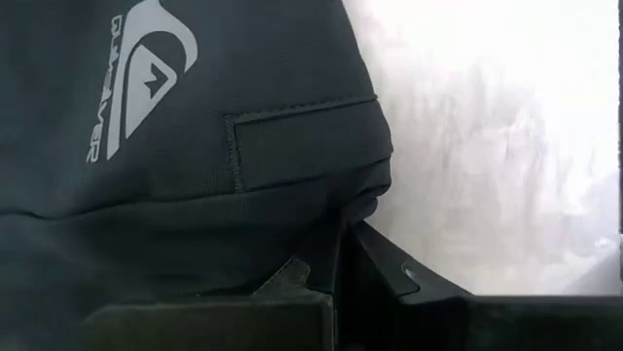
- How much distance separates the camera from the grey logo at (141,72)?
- Relative to the camera, the grey logo at (141,72) sits at a depth of 111 mm.
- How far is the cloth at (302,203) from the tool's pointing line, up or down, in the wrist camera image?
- In the gripper frame, the vertical correction needed to align with the cloth at (302,203) is 11 mm up.
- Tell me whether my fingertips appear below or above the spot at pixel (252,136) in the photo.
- The fingertips appear below the spot at pixel (252,136) in the photo.
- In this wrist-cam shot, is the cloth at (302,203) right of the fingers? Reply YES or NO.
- NO.
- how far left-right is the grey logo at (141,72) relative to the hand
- Measured left/right from the fingertips, the grey logo at (141,72) sits 71 mm left.
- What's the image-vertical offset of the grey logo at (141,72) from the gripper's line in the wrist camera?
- In the gripper's frame, the grey logo at (141,72) sits relative to its pointing line, up or down, at 53 mm up.
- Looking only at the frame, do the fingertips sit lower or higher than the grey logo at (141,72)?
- The fingertips are lower in the frame.
